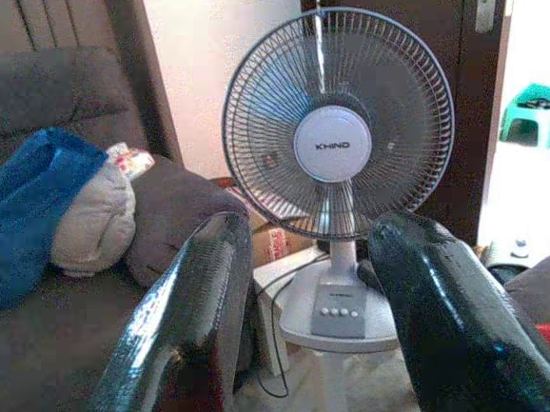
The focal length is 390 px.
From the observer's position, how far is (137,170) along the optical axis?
1.119 meters

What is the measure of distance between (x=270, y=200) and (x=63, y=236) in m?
0.482

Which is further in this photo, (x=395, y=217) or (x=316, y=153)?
(x=316, y=153)

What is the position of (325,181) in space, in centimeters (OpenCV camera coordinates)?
(7.2, -3.5, 54.0)

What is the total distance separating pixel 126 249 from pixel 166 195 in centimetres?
15.7

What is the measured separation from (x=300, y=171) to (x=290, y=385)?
71.8 cm

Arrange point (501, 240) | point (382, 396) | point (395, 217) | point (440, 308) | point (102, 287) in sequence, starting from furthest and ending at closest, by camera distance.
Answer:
point (501, 240) → point (382, 396) → point (102, 287) → point (395, 217) → point (440, 308)

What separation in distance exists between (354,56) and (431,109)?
0.139 m

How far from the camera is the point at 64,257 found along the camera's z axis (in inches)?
32.70

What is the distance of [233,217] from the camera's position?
0.094 metres

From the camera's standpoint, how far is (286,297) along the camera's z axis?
871 millimetres

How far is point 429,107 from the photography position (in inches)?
21.78

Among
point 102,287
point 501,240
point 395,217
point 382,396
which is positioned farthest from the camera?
point 501,240

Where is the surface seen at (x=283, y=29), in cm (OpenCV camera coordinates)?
(1.2, -25.9, 55.6)

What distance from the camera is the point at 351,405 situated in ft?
3.218

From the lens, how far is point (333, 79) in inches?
21.84

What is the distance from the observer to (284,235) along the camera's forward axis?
1.064 meters

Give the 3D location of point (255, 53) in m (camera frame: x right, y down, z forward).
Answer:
(-0.029, -0.227, 0.565)

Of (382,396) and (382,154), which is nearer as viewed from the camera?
(382,154)

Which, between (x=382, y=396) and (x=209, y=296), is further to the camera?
(x=382, y=396)

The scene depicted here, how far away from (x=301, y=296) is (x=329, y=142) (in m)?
0.409

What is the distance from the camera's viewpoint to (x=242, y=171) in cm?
62.5

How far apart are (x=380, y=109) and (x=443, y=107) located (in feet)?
0.307
